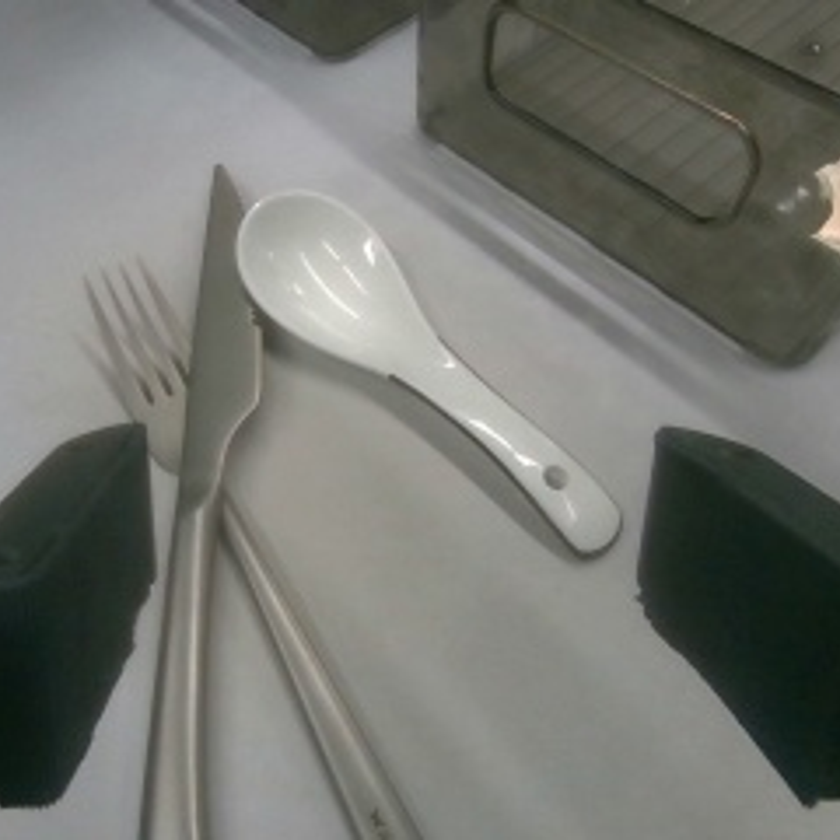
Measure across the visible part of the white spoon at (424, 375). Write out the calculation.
Physical size ≈ 13.3 cm
Endpoints: (255, 206), (597, 548)
Size in pixels = √((597 − 255)² + (548 − 206)²) = 484 px
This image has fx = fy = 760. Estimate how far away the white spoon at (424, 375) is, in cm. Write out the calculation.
Distance = focal length × physical size ÷ size in pixels = 760 × 13.3 ÷ 484 = 20.9 cm
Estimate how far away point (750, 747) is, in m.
0.162
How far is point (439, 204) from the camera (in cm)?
25.1
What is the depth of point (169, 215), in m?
0.258
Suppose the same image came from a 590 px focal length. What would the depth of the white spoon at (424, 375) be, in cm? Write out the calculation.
Distance = focal length × physical size ÷ size in pixels = 590 × 13.3 ÷ 484 = 16.2 cm
